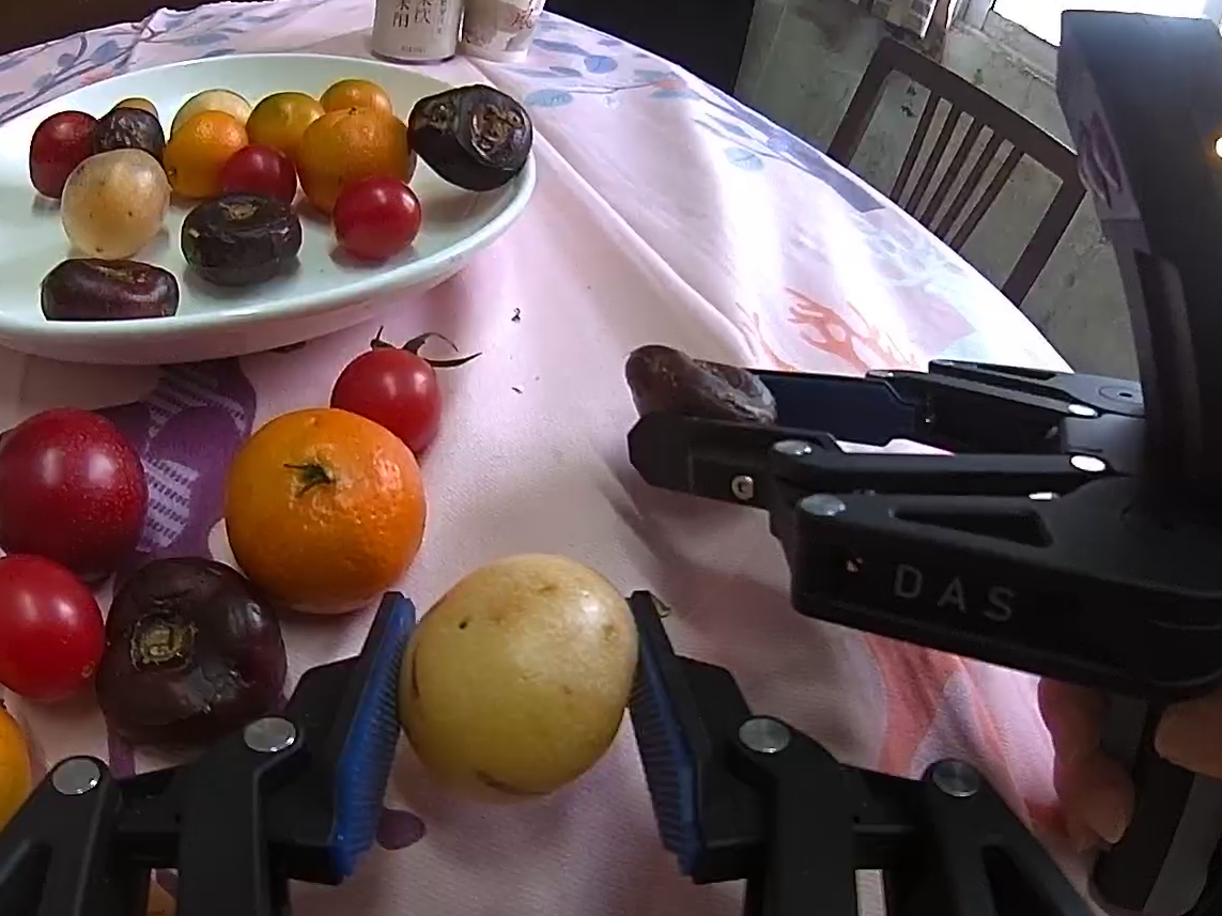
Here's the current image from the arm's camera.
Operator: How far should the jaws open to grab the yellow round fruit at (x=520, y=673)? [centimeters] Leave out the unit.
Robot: 3.5
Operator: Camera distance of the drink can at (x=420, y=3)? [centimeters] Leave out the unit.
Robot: 38.5
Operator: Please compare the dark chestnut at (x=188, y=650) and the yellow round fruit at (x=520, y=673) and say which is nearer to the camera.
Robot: yellow round fruit
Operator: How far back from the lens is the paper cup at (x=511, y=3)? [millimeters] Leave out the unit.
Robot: 405
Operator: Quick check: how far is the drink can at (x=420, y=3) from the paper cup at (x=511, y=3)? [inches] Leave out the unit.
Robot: 2.7
